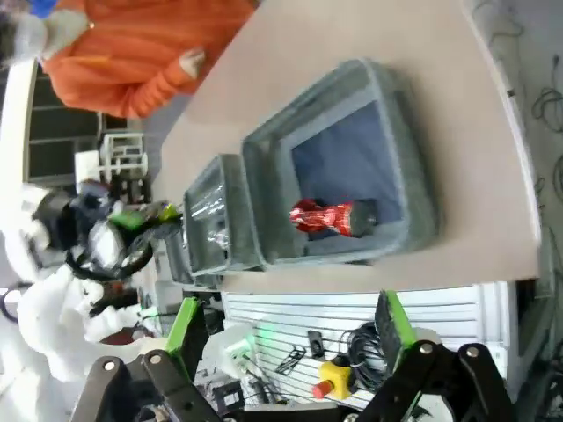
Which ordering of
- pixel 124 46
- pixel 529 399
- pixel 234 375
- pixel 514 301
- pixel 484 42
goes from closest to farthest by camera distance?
pixel 484 42 < pixel 514 301 < pixel 529 399 < pixel 124 46 < pixel 234 375

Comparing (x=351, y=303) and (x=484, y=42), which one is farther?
(x=351, y=303)

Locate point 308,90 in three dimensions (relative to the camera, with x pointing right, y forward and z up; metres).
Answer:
(0.034, 0.389, 0.163)

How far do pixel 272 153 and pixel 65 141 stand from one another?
6143 mm

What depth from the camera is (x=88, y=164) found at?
14.993 ft

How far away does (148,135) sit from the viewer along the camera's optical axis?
16.058 ft

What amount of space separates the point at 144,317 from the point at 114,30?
2068 millimetres

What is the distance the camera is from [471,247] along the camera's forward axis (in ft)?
1.031

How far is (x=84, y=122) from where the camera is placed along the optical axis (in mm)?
5173

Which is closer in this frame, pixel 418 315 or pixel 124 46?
pixel 418 315

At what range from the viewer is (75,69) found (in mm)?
778

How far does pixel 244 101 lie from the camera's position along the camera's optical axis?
2.226ft

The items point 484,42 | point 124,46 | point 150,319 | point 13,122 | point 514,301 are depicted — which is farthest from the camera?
point 13,122

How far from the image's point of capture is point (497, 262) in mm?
287

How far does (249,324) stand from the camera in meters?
1.072

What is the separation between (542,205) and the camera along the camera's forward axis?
0.790 meters

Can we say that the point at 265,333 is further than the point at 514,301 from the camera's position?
Yes

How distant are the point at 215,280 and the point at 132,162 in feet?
16.095

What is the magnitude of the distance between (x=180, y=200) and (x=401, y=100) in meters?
0.912

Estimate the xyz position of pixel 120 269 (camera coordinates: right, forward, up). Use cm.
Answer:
(-21.9, 39.2, -7.1)

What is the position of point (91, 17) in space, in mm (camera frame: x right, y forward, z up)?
(-579, 706, 610)

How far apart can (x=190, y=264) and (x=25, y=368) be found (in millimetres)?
4035

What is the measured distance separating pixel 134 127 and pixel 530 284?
600.0cm
